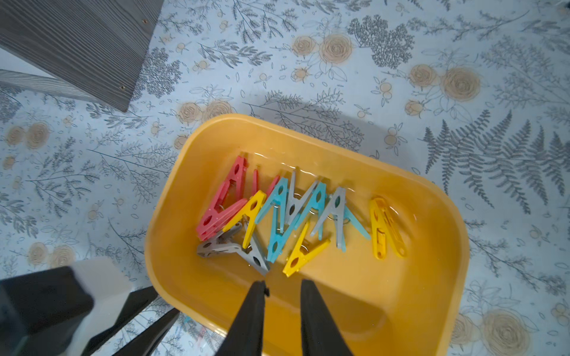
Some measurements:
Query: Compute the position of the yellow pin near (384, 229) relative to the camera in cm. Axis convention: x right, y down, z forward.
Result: (10.2, 4.7, 19.7)
